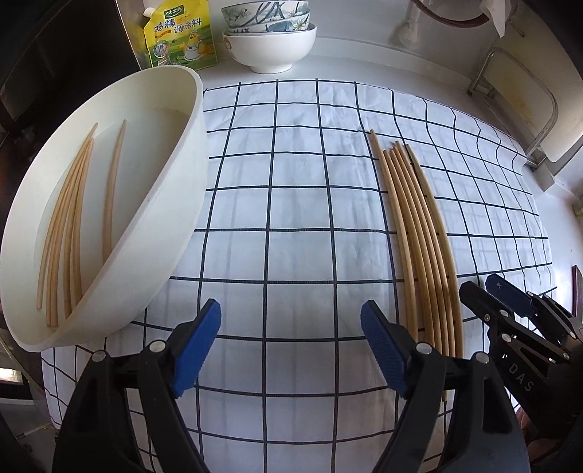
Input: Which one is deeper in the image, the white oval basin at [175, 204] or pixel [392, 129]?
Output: I think pixel [392, 129].
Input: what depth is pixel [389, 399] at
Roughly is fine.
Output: I'd estimate 117 millimetres.
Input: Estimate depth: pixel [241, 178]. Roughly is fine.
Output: Roughly 182 millimetres.
